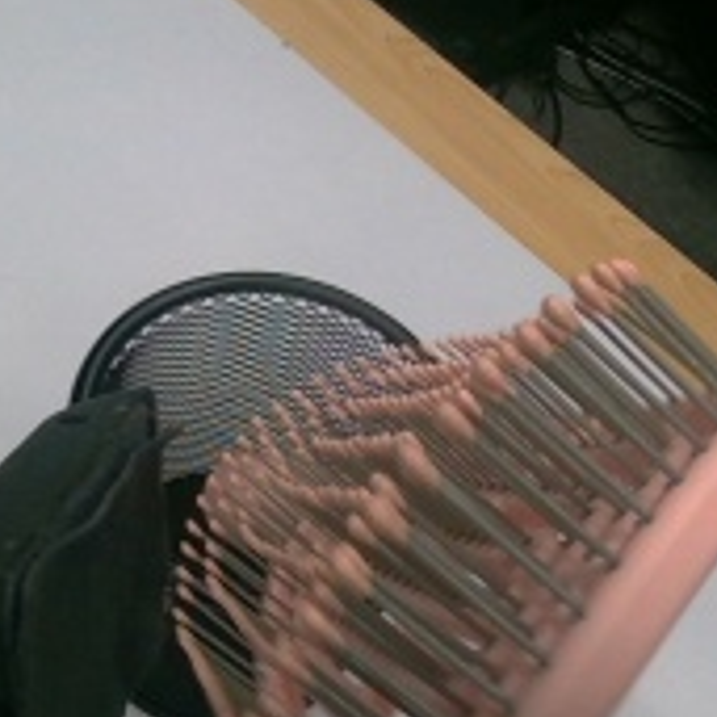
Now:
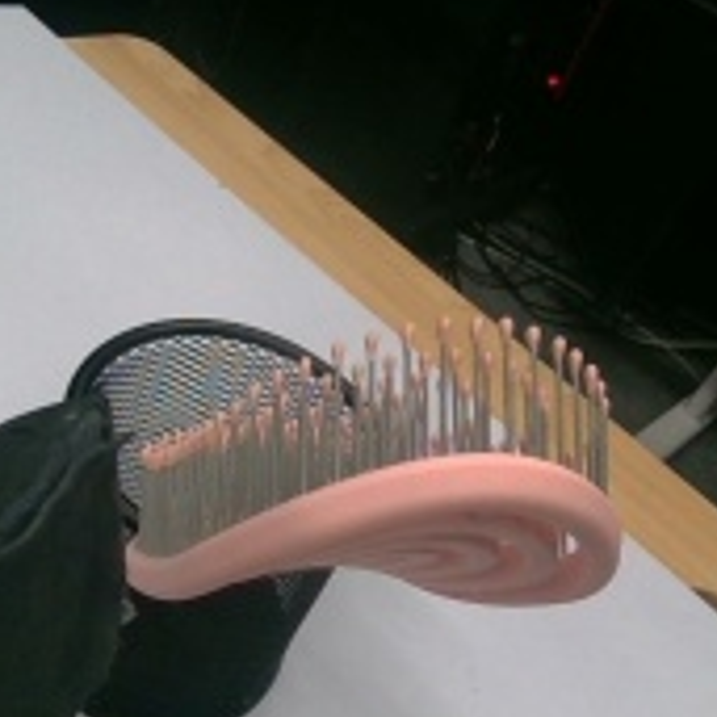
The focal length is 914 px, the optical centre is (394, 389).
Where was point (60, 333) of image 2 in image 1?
[109, 248]
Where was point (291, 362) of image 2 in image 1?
[361, 316]
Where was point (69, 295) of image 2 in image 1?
[116, 200]
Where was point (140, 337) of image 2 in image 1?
[176, 303]
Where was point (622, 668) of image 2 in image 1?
out of view
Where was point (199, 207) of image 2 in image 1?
[259, 75]
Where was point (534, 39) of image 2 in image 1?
out of view
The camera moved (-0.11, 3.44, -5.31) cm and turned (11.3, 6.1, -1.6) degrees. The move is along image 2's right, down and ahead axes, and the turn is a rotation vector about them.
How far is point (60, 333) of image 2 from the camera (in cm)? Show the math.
Match in image 1: (109, 248)
Lens distortion: small
With the camera's turn undone = (109, 248) rotated by (-11.3, -6.1, 1.6) degrees = (4, 418)
Disparity in y = 418 - 333 = 85 px
Pixels from centre = 418 - 389 = 29 px
Depth = (focal length * move down - pixels from centre * move ahead) / disparity = (914 * 3.44 - 29 * (-5.31)) / 85 = (3144.16 - (-153.99)) / 85 = 3298.15 / 85 = 38.8 cm
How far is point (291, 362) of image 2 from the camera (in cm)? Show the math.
Match in image 1: (361, 316)
Lens distortion: small
With the camera's turn undone = (361, 316) rotated by (-11.3, -6.1, 1.6) degrees = (262, 495)
Disparity in y = 495 - 362 = 133 px
Pixels from centre = 495 - 389 = 106 px
Depth = (focal length * move down - pixels from centre * move ahead) / disparity = (914 * 3.44 - 106 * (-5.31)) / 133 = (3144.16 - (-562.86)) / 133 = 3707.02 / 133 = 27.9 cm
